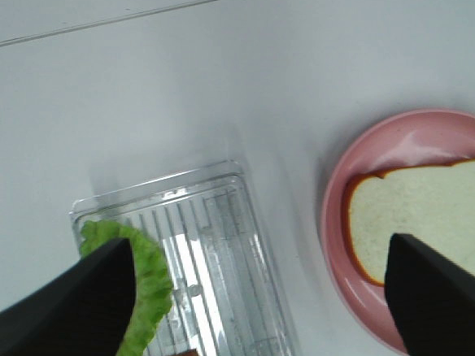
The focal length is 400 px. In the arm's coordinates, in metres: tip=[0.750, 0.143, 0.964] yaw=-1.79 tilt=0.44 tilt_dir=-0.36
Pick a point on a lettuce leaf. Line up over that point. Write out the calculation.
Lettuce leaf: at (154, 286)
Spot straight below the gripper: (234, 213)
Offset right in the image ~ -0.065 m
Offset up in the image ~ -0.061 m
Image right, in the arm's axes = (cos(yaw), sin(yaw)) = (cos(-1.79), sin(-1.79)) = (-0.217, -0.976)
Image up, in the arm's axes = (-sin(yaw), cos(yaw)) = (0.976, -0.217)
Move = offset right * image right + offset up * image up = -0.065 * (-0.217, -0.976) + (-0.061) * (0.976, -0.217) = (-0.045, 0.077) m
New position = tip + move = (0.750, 0.143) + (-0.045, 0.077) = (0.705, 0.220) m
Length of the move = sqrt((-0.045)**2 + 0.077**2) = 0.089 m
Lined up before the move (within 0.02 m)? 0.089 >= 0.02, so no
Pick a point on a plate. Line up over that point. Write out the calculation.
Plate: at (431, 136)
Spot straight below the gripper: (234, 213)
Offset right in the image ~ 0.175 m
Offset up in the image ~ 0.073 m
Image right, in the arm's axes = (cos(yaw), sin(yaw)) = (cos(-1.79), sin(-1.79)) = (-0.217, -0.976)
Image up, in the arm's axes = (-sin(yaw), cos(yaw)) = (0.976, -0.217)
Move = offset right * image right + offset up * image up = 0.175 * (-0.217, -0.976) + 0.073 * (0.976, -0.217) = (0.033, -0.187) m
New position = tip + move = (0.750, 0.143) + (0.033, -0.187) = (0.783, -0.044) m
Length of the move = sqrt(0.033**2 + (-0.187)**2) = 0.190 m
Lined up before the move (within 0.02 m)? 0.190 >= 0.02, so no
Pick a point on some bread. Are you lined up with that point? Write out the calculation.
Bread: at (443, 205)
Spot straight below the gripper: (234, 213)
Offset right in the image ~ 0.176 m
Offset up in the image ~ 0.011 m
Image right, in the arm's axes = (cos(yaw), sin(yaw)) = (cos(-1.79), sin(-1.79)) = (-0.217, -0.976)
Image up, in the arm's axes = (-sin(yaw), cos(yaw)) = (0.976, -0.217)
Move = offset right * image right + offset up * image up = 0.176 * (-0.217, -0.976) + 0.011 * (0.976, -0.217) = (-0.027, -0.174) m
New position = tip + move = (0.750, 0.143) + (-0.027, -0.174) = (0.723, -0.031) m
Length of the move = sqrt((-0.027)**2 + (-0.174)**2) = 0.176 m
Lined up (within 0.02 m)? 0.176 >= 0.02, so no
